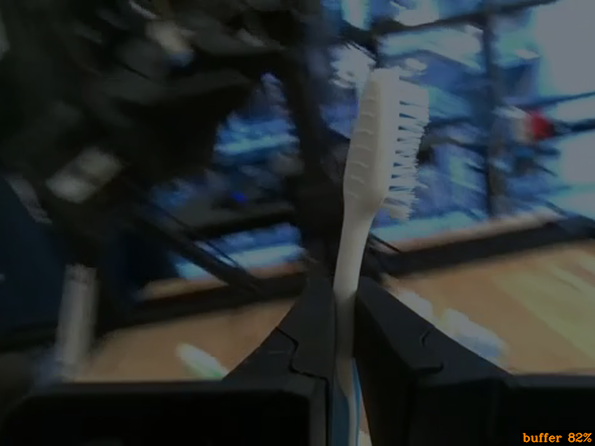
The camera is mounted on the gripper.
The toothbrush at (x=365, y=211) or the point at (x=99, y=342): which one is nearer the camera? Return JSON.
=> {"result": "toothbrush at (x=365, y=211)"}
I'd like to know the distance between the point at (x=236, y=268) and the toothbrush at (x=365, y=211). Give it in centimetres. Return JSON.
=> {"result_cm": 52.0}
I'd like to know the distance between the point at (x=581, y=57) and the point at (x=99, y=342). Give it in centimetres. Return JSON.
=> {"result_cm": 413.5}
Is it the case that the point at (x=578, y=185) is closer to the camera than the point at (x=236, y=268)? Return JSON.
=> {"result": false}
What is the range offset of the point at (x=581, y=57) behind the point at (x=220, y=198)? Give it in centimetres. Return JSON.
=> {"result_cm": 220.3}
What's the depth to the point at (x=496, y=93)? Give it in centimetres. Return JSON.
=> {"result_cm": 313.2}
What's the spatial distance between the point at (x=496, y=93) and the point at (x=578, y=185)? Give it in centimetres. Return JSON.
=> {"result_cm": 105.5}
